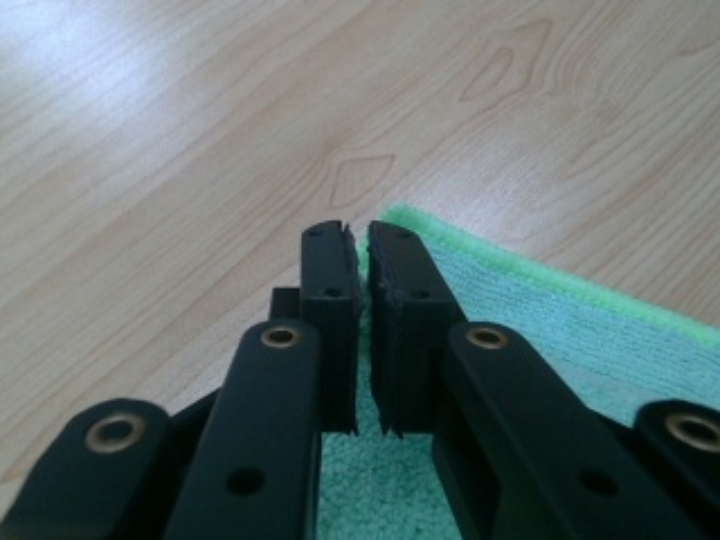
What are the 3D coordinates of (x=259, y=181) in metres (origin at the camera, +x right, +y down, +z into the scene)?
(-0.036, -0.032, 0.172)

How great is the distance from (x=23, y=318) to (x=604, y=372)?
16.9 centimetres

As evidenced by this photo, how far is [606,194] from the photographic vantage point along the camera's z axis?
0.561ft

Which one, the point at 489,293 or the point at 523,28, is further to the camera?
the point at 523,28

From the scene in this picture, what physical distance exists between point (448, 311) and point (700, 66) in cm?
18.4

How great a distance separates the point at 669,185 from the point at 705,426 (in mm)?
133

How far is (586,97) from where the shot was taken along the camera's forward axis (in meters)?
0.19

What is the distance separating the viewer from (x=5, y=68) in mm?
197

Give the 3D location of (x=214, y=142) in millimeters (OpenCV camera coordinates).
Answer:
(-54, -48, 179)

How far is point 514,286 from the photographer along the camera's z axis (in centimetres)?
14.2

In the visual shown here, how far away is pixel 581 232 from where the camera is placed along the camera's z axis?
164 mm

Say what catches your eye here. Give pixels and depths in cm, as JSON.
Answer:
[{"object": "wooden table", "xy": [127, 145], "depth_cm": 17.9}]

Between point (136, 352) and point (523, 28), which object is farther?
point (523, 28)

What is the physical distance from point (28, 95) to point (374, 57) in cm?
14.3

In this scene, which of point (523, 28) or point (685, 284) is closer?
point (685, 284)

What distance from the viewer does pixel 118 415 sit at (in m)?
0.06

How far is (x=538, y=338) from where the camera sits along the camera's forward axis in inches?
5.21

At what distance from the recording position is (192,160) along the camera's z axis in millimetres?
176
